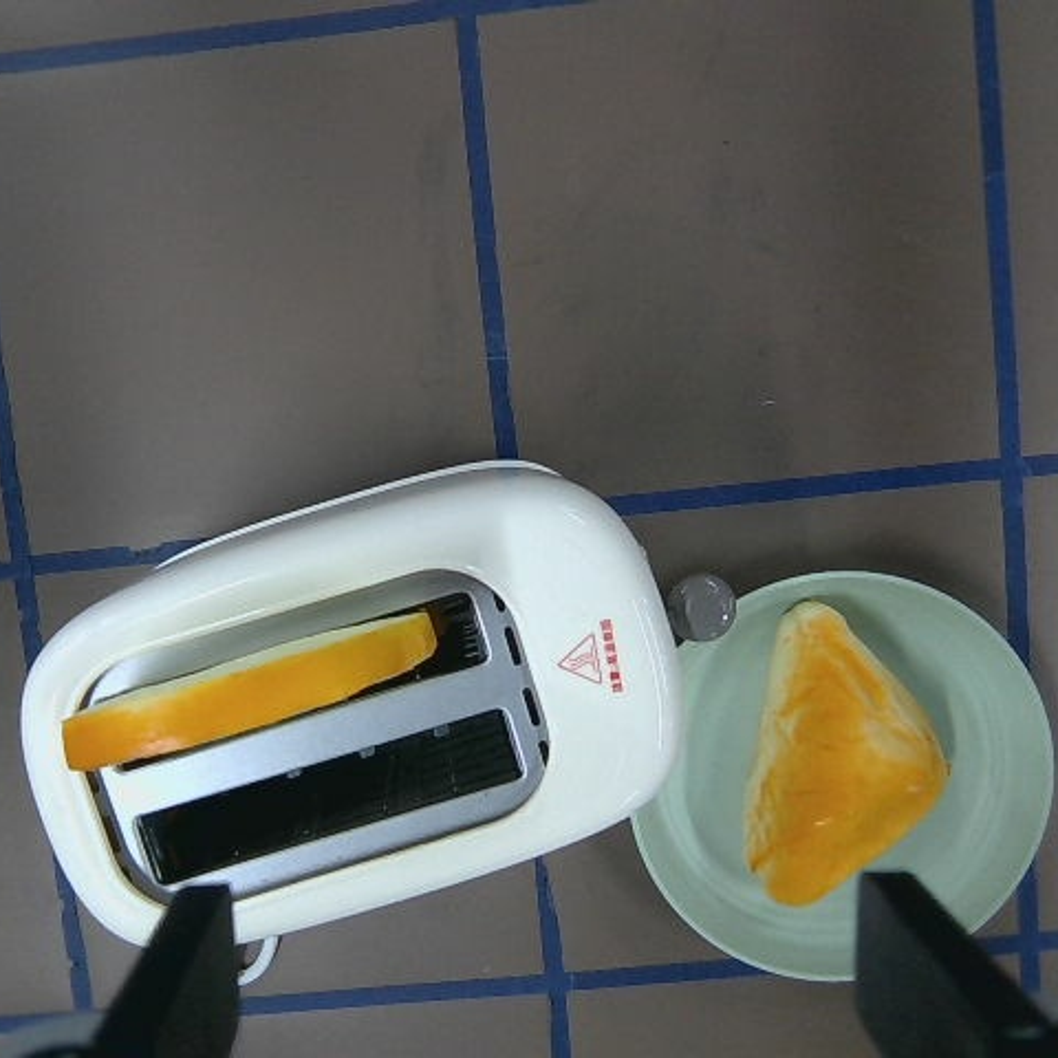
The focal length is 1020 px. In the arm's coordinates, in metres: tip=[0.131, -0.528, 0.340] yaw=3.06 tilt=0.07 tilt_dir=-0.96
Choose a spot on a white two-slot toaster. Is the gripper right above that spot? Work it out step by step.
White two-slot toaster: pixel (530, 737)
Going straight down, the gripper lands at: (524, 681)
Offset right in the picture ~ 0.002 m
Offset up in the picture ~ -0.019 m
Picture right, in the arm's axes = (cos(yaw), sin(yaw)) = (cos(3.06), sin(3.06)) = (-0.997, 0.082)
Picture up, in the arm's axes = (-sin(yaw), cos(yaw)) = (-0.082, -0.997)
Move = offset right * picture right + offset up * picture up = 0.002 * (-0.997, 0.082) + (-0.019) * (-0.082, -0.997) = (0.000, 0.019) m
Target = tip + move = (0.131, -0.528) + (0.000, 0.019) = (0.131, -0.509) m
Distance to move = sqrt(0.000**2 + 0.019**2) = 0.019 m
Lined up (within 0.02 m)? 0.019 < 0.02, so yes
